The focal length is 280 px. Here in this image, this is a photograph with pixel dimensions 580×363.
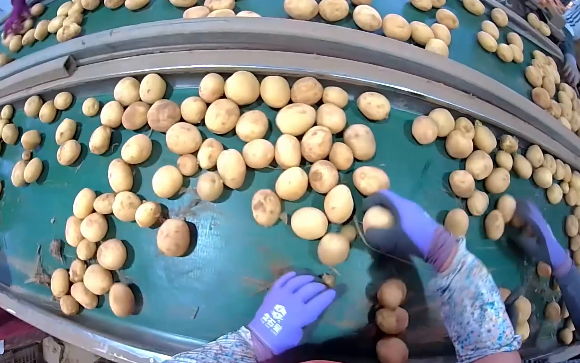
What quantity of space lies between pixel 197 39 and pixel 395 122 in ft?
1.328

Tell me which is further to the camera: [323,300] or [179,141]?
[179,141]

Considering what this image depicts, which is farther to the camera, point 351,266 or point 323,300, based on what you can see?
point 351,266

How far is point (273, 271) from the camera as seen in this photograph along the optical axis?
0.438m

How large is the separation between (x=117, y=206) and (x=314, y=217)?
0.329 metres

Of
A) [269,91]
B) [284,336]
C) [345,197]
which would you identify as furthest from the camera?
[269,91]

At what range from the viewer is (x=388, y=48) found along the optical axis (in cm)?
43.9

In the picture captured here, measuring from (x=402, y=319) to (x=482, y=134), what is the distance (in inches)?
15.85

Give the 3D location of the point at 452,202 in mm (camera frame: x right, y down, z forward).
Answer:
(321, 28, 480)

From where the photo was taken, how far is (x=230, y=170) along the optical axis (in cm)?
42.4

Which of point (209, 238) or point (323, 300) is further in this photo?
point (209, 238)

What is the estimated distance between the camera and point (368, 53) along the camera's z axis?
0.452 metres

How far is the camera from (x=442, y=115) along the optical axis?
0.471 metres

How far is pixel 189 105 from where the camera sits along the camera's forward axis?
46.0cm

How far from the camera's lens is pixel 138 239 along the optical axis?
17.34 inches

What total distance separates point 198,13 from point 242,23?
151 mm

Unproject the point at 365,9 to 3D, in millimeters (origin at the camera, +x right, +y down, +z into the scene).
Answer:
(171, -383, 512)

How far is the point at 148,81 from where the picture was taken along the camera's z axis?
45.7 centimetres

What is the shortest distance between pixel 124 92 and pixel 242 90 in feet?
0.776

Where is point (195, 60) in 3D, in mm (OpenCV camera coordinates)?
(-167, -231, 461)

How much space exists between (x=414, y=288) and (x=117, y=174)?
574 mm

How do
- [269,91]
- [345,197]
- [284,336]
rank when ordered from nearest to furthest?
[284,336] → [345,197] → [269,91]

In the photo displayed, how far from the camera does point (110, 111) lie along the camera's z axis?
447 millimetres
